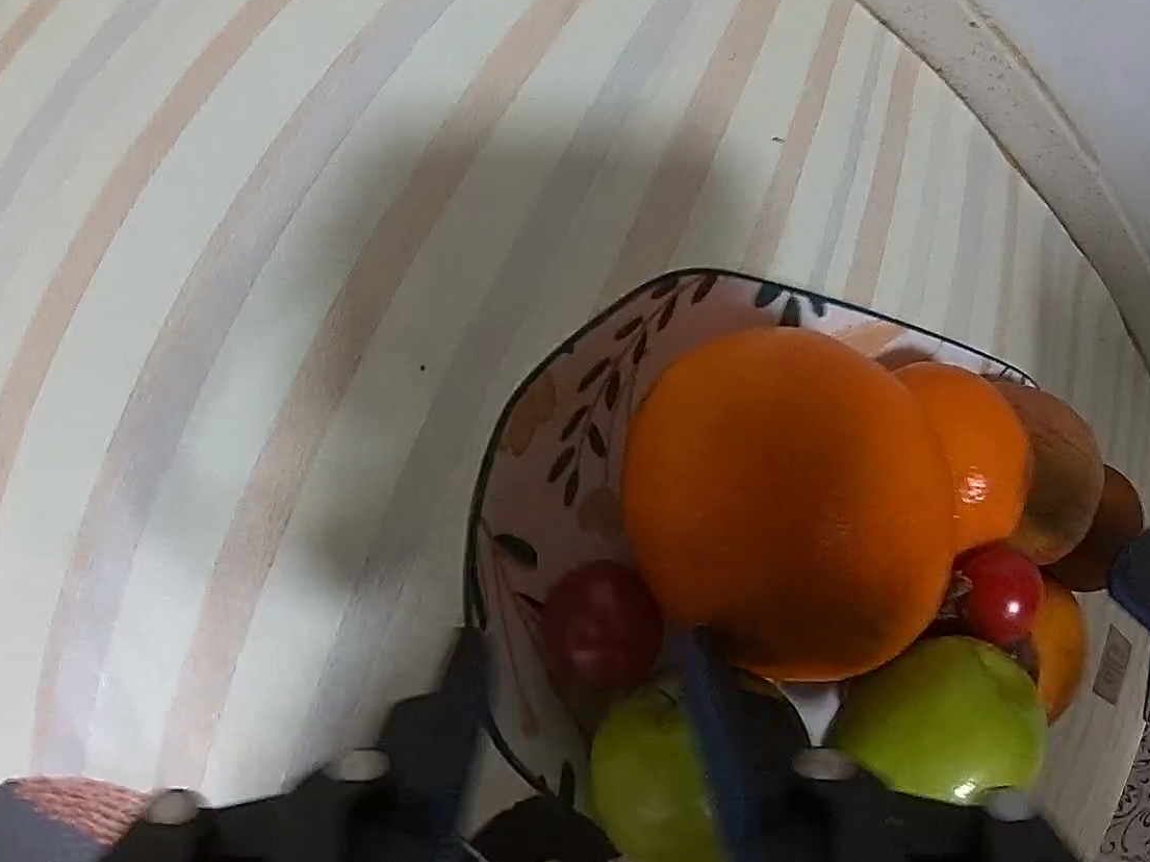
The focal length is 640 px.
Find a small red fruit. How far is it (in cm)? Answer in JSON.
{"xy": [605, 627], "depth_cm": 14.2}
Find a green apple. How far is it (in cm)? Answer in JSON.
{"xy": [650, 806], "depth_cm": 11.6}
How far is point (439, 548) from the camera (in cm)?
16.0
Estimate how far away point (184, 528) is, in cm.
13.5
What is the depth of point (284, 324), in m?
0.14
